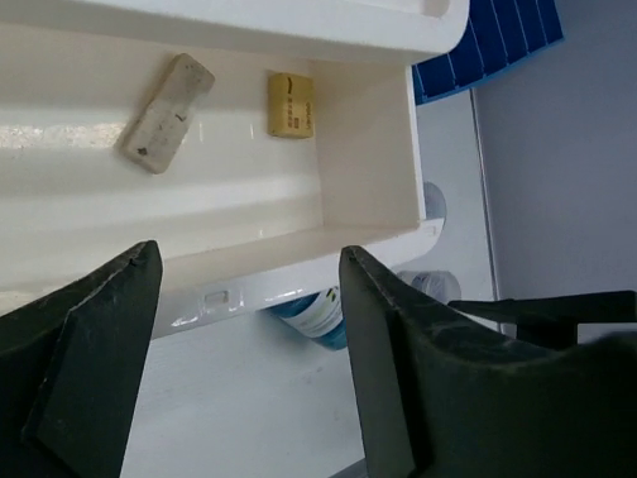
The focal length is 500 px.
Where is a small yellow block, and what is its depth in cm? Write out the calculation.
Position in the image: (291, 103)
Opposite edges: (290, 73), (290, 138)
Size in the image = 138 − 73 = 65 px
Real size ≈ 3.4 cm
Distance = focal length × real size ÷ size in the image = 500 × 3.4 ÷ 65 = 26.2 cm
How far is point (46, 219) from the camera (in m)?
0.199
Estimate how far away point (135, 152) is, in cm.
21.8
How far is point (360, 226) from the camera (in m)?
0.265
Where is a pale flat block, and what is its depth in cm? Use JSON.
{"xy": [166, 129], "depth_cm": 22.7}
